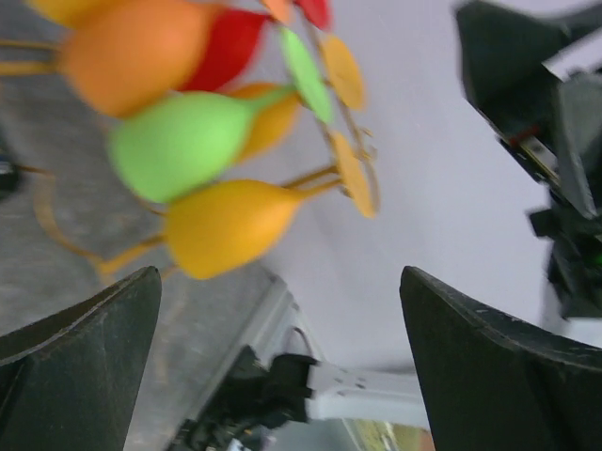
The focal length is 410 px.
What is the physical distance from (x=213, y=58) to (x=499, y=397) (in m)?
0.410

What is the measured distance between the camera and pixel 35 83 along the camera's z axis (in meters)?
0.482

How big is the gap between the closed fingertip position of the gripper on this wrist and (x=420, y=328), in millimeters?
51

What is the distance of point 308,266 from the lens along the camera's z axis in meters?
0.841

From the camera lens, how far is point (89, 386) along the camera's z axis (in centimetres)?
9.2

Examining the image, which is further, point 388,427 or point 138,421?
point 388,427

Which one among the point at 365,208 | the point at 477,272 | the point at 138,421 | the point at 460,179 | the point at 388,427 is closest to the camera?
the point at 365,208

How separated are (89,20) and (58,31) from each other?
310 mm

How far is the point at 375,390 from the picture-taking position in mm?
520

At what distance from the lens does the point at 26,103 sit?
0.466 meters

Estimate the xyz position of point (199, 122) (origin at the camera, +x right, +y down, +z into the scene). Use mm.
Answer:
(-81, -82, 321)

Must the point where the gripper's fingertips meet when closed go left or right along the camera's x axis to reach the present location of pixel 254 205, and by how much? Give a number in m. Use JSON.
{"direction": "left", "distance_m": 0.032}

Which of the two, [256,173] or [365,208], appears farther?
[256,173]

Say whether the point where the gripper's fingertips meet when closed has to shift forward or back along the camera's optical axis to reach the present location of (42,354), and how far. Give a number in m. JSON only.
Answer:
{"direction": "back", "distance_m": 0.075}

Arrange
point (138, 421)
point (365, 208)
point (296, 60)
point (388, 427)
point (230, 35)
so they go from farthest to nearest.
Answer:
point (388, 427) → point (138, 421) → point (230, 35) → point (365, 208) → point (296, 60)

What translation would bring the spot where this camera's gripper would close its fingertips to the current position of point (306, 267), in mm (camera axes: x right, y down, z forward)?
(17, 67, 694)

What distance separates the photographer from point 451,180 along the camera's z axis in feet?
2.289

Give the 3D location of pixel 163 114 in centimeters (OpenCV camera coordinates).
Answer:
(-11.2, -9.0, 32.5)

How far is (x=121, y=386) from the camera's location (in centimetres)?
11.0

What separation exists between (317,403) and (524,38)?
1.468 feet

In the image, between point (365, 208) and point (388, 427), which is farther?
point (388, 427)

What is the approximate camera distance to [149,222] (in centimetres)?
58.2

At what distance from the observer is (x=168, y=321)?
0.559m

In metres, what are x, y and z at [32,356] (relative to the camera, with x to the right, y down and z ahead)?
(-0.050, 0.024, 0.073)

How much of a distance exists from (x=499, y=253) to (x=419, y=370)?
67.0cm

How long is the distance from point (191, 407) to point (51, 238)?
0.287 meters

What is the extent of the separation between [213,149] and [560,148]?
23.5cm
